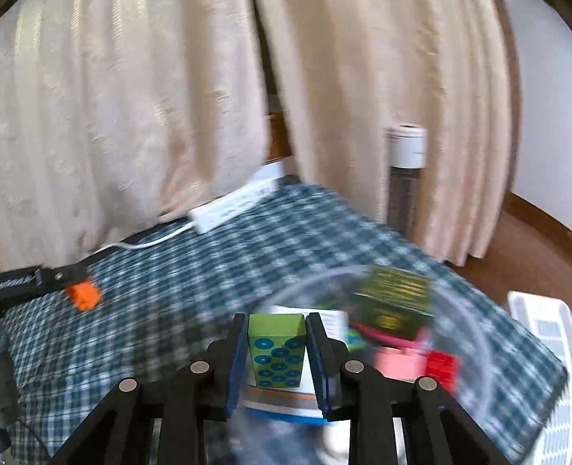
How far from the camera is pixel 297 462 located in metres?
0.125

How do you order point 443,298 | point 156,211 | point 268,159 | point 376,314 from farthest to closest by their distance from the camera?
point 268,159
point 156,211
point 443,298
point 376,314

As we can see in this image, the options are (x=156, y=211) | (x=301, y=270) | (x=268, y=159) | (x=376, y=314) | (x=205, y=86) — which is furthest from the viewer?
(x=268, y=159)

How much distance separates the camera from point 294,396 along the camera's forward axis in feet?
0.452

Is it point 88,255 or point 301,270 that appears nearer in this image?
point 301,270

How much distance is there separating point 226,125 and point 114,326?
358 mm

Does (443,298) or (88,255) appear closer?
(443,298)

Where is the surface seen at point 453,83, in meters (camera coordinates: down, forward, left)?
(-0.561, 0.619, -0.607)

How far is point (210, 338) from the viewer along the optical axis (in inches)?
9.53

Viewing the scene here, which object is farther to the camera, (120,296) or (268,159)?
(268,159)

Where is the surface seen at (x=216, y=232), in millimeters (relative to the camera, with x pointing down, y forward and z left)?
(-1, 439, 128)

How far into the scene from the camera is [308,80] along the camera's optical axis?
0.487 meters

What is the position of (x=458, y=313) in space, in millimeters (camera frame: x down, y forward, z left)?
(73, 185, -168)

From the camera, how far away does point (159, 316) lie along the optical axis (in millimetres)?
280

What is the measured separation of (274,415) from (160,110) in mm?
514

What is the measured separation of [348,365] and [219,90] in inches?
15.85

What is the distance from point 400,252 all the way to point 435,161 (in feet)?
1.860

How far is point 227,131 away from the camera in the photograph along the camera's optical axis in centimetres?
37.9

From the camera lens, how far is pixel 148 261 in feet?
1.302

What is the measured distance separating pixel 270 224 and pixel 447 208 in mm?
919

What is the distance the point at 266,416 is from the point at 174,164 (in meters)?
0.485

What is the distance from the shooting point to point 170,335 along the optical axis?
0.251 metres

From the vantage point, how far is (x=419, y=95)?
2.004 feet
